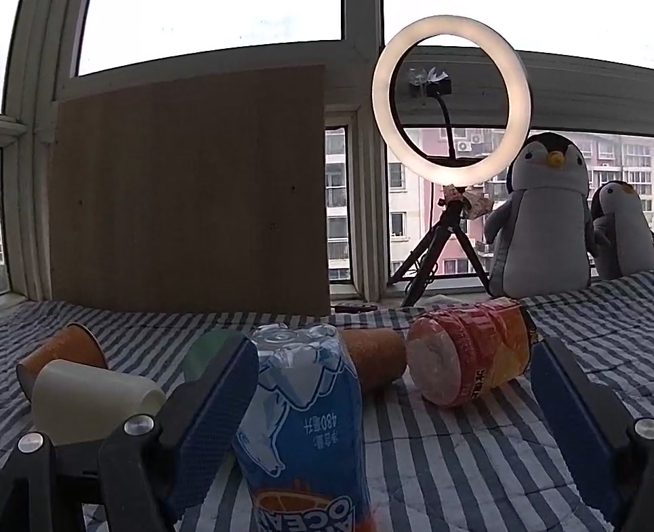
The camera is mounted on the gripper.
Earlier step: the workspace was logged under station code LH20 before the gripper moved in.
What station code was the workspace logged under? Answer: The workspace was logged under station code LH20.
depth check: point (512,136) vs the red-orange noodle cup at (471,362), which is farther Answer: point (512,136)
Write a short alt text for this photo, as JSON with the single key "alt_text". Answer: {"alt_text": "A gripper's view of a striped cloth with cups and a blue package on it, with a ring light and two penguin plushies by the window behind."}
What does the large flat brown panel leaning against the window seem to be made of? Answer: Wood
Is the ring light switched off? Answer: No, it's lit.
Work out how far point (444,452) is from point (406,520). Answer: ~77 millimetres
How much distance lies between the red-orange noodle cup at (471,362) and the blue bottle at (305,444), point to point? Answer: ~190 millimetres
Where along the depth axis is the blue bottle at (305,444), counting from the camera? Answer: ~161 millimetres
